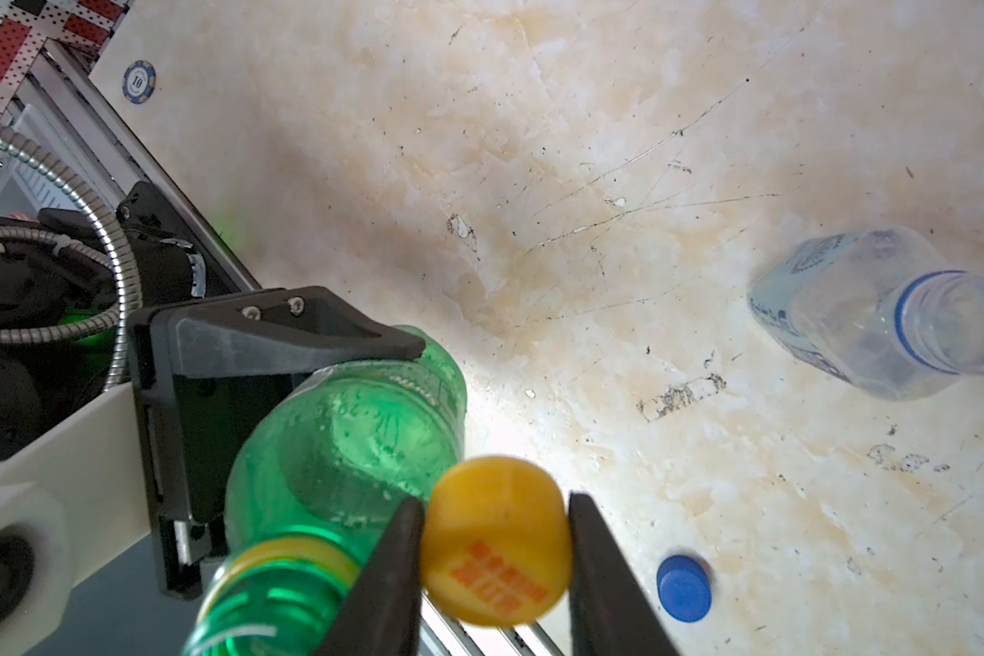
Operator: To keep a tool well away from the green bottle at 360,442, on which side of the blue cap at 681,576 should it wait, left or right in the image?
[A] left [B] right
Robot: [B] right
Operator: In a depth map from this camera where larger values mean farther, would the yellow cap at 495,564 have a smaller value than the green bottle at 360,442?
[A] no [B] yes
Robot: [B] yes
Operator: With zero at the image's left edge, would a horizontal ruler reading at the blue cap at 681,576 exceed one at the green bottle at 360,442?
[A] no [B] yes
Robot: [B] yes
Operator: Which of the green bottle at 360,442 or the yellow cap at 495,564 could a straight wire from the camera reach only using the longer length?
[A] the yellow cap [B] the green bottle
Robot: [B] the green bottle
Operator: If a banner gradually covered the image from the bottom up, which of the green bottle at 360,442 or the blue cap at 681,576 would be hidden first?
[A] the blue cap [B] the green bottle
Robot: [A] the blue cap
